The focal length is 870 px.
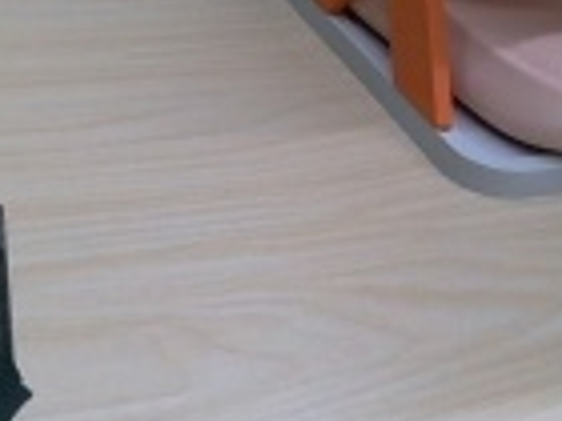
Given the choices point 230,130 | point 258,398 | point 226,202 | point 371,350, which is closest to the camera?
point 258,398

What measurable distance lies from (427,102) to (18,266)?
6.71 inches

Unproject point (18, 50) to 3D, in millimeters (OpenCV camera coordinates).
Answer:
(-115, -70, 375)

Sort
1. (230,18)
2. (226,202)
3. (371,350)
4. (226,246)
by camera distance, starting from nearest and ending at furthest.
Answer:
(371,350) → (226,246) → (226,202) → (230,18)

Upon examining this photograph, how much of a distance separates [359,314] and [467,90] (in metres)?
0.123

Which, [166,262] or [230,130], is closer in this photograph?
[166,262]

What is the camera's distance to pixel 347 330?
0.257 meters

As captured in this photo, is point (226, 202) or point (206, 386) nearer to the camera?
point (206, 386)

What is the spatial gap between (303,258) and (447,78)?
10.5 cm

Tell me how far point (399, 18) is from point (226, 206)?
115 millimetres

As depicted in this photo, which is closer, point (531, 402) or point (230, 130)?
point (531, 402)

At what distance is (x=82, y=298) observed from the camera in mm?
253

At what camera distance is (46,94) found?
346mm

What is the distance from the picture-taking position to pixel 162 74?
1.225ft

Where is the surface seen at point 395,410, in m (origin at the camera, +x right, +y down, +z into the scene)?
(0.030, 0.054, 0.234)

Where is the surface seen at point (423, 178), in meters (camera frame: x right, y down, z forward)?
(0.053, -0.012, 0.330)

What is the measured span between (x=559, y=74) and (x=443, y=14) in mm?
49

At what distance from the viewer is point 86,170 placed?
0.306 meters

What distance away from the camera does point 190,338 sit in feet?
0.806

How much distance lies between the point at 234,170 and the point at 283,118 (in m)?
0.046

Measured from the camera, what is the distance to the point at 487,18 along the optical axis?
360 millimetres

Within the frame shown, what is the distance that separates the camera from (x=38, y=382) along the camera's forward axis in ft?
0.737

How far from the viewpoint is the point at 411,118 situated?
355 mm
